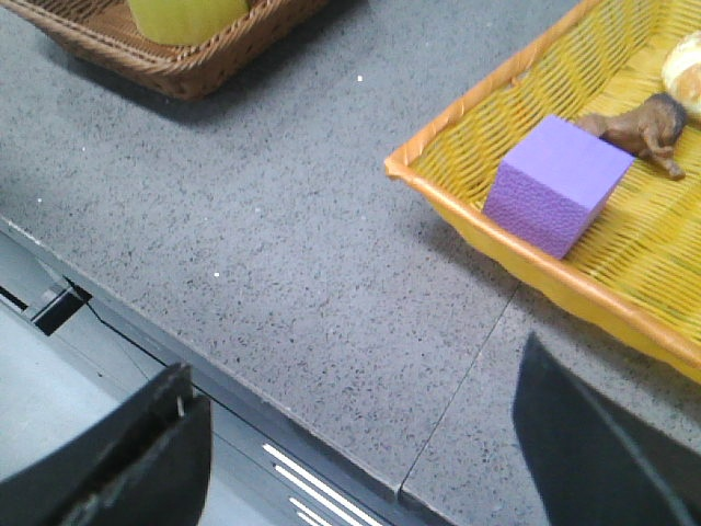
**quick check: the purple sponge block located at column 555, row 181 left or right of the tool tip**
right

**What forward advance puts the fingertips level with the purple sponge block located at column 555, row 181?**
approx. 8.4in

